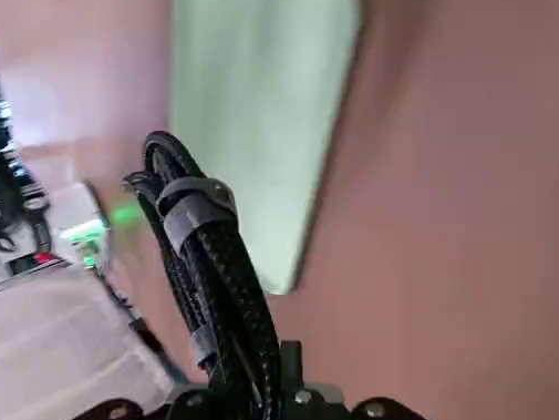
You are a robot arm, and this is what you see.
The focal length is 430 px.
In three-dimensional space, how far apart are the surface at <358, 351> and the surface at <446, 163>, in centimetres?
25.6 centimetres.
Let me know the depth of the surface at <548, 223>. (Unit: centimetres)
29.5 centimetres.
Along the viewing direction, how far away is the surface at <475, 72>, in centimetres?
30.1 centimetres.
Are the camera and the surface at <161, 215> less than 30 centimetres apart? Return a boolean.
True
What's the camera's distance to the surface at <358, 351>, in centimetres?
49.2 centimetres.
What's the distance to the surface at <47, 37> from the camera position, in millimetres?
939 millimetres.
